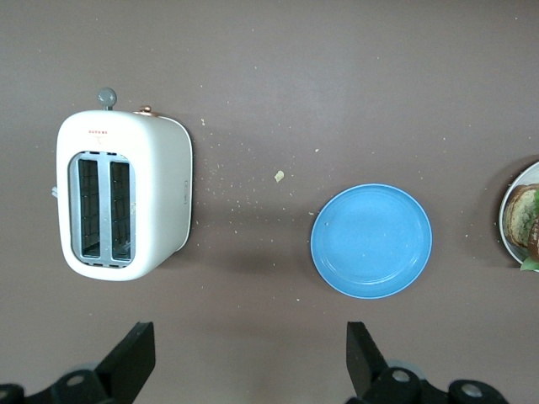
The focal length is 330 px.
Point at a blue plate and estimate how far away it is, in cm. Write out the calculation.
Pixel: (370, 239)
Opposite edges: (328, 283), (413, 198)
Apparent size = √((413 − 328)² + (283 − 198)²) = 120 px
Actual size ≈ 19.9 cm
Distance from the camera = focal length × actual size ÷ apparent size = 330 × 19.9 ÷ 120 = 54.7 cm
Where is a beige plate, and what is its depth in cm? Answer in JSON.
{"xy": [511, 249], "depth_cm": 53.0}
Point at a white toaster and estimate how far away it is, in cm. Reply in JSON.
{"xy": [122, 196], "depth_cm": 44.2}
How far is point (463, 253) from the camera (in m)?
0.56
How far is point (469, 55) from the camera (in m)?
0.50
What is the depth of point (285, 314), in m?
0.60
